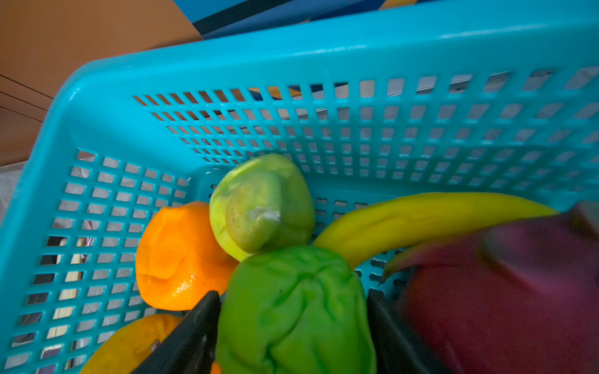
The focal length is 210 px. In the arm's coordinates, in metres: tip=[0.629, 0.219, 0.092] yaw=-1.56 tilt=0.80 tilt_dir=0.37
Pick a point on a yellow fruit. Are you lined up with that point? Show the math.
Yellow fruit: pixel (123, 352)
Spot straight below the gripper: (290, 300)
Offset right in the picture ≈ -0.117 m
Offset up in the picture ≈ -0.039 m
Picture right, in the arm's axes = (cos(yaw), sin(yaw)) = (cos(-1.56), sin(-1.56)) = (0.011, -1.000)
Picture up, in the arm's axes = (-sin(yaw), cos(yaw)) = (1.000, 0.011)
Move = offset right × picture right + offset up × picture up = -0.117 × (0.011, -1.000) + (-0.039) × (1.000, 0.011) = (-0.040, 0.117) m
Target = tip + move = (0.629, 0.219) + (-0.040, 0.117) = (0.589, 0.336) m
Distance to move = √((-0.040)² + 0.117²) = 0.124 m
Lined up (within 0.02 m)? 0.124 ≥ 0.02, so no
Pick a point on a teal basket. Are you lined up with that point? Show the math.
Teal basket: pixel (437, 95)
Spot straight below the gripper: (290, 300)
Offset right in the picture ≈ 0.067 m
Offset up in the picture ≈ 0.078 m
Picture right, in the arm's axes = (cos(yaw), sin(yaw)) = (cos(-1.56), sin(-1.56)) = (0.011, -1.000)
Picture up, in the arm's axes = (-sin(yaw), cos(yaw)) = (1.000, 0.011)
Move = offset right × picture right + offset up × picture up = 0.067 × (0.011, -1.000) + 0.078 × (1.000, 0.011) = (0.079, -0.066) m
Target = tip + move = (0.629, 0.219) + (0.079, -0.066) = (0.708, 0.153) m
Distance to move = √(0.079² + (-0.066)²) = 0.103 m
Lined up (within 0.02 m)? 0.103 ≥ 0.02, so no
